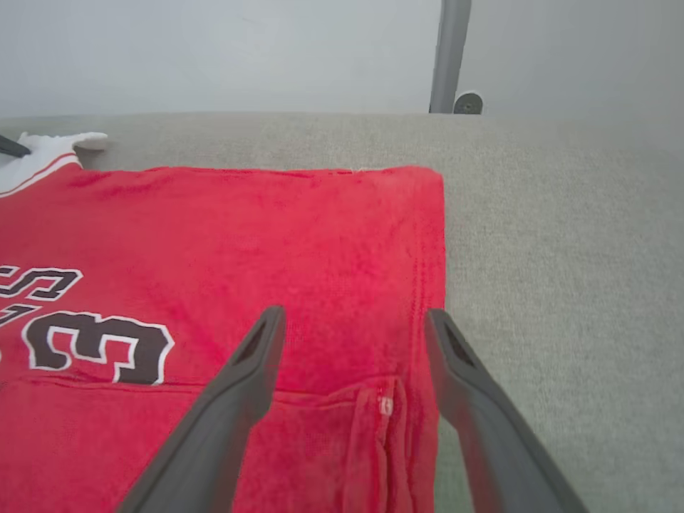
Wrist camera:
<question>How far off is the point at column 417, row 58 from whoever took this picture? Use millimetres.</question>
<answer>491</answer>
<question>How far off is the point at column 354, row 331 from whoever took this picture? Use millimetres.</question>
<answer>191</answer>
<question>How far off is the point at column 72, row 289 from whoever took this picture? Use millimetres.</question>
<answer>218</answer>
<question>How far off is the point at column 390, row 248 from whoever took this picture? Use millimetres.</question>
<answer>223</answer>
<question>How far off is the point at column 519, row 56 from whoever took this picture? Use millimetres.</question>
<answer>546</answer>
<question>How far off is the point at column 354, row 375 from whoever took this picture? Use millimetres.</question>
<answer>176</answer>
